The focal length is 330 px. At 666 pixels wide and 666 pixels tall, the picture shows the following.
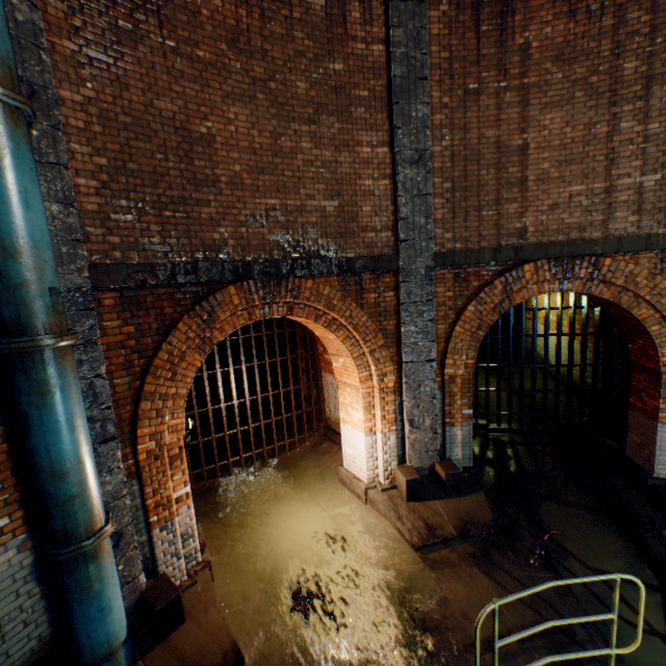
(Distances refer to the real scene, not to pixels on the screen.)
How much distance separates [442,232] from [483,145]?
5.59ft

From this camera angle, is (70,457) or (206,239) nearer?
(70,457)

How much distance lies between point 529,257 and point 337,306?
12.3 feet

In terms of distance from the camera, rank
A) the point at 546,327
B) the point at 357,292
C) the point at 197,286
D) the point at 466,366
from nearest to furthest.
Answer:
the point at 197,286
the point at 357,292
the point at 466,366
the point at 546,327

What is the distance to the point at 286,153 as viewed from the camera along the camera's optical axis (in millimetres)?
5438

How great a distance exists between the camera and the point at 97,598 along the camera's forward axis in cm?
357

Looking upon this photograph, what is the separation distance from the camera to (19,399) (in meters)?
3.17

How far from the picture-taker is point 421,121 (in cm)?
586

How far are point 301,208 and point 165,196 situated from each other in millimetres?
2085

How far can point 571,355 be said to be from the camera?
29.5 feet

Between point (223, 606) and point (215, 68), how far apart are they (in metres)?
7.78

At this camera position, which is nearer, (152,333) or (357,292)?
(152,333)

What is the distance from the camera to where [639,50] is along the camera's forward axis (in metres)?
5.47

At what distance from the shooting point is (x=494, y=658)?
11.4ft

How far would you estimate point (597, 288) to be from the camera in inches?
245

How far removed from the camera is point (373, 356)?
6.34m

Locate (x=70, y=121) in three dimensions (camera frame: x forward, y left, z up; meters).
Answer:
(3.73, 2.95, 2.37)

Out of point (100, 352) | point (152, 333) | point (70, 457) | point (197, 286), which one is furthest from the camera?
point (197, 286)

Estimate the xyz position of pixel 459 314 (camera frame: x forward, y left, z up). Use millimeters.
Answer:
(6609, -2509, 361)

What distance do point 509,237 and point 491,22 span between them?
12.2 ft

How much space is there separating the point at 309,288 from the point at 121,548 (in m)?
4.40

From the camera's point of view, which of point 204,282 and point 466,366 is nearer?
point 204,282

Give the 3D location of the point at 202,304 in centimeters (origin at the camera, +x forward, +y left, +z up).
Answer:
(477, 187, 41)
